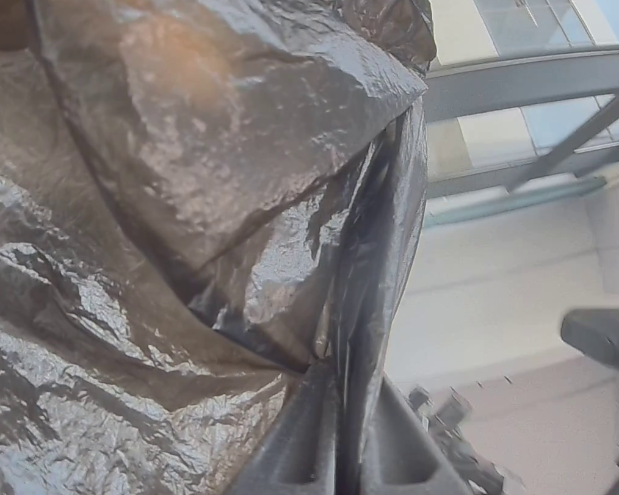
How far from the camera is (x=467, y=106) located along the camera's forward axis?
0.88 metres

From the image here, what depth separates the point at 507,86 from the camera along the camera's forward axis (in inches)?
32.89

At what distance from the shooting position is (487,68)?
845 millimetres

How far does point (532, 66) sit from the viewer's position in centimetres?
79.9
